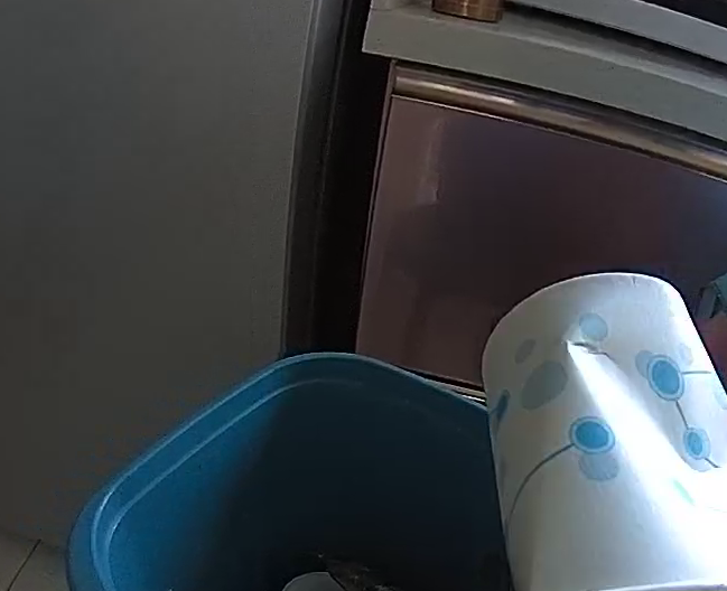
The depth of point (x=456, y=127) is 609 millimetres.
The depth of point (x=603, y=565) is 96 millimetres.
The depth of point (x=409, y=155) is 635 millimetres.
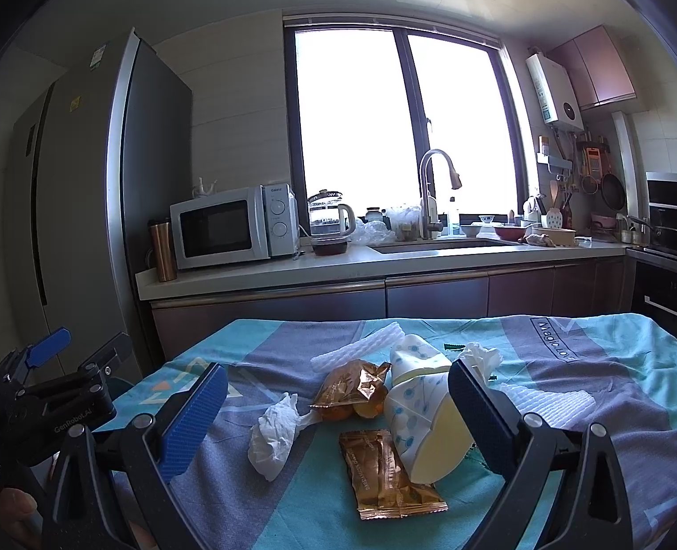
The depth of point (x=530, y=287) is 782 millimetres.
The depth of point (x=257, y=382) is 341 millimetres.
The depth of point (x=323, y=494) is 165 millimetres.
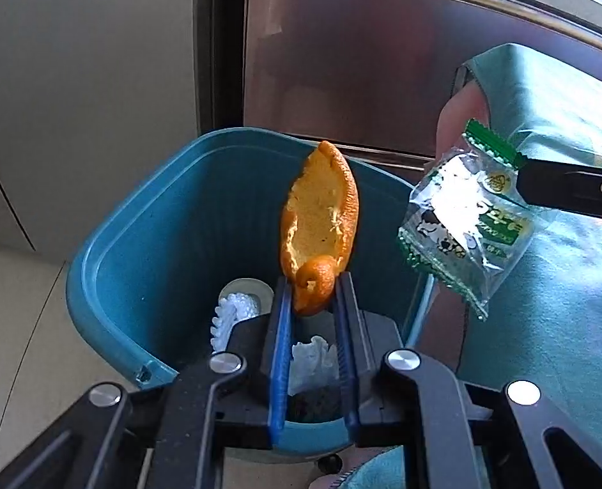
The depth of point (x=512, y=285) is 170 millimetres.
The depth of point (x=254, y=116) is 647 millimetres.
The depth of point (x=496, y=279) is 137 millimetres.
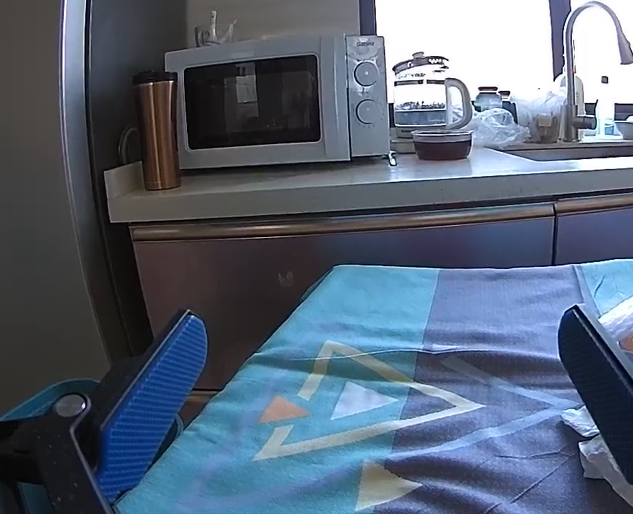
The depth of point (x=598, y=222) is 664 millimetres.
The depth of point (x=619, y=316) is 272 millimetres.
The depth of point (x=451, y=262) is 693 millimetres.
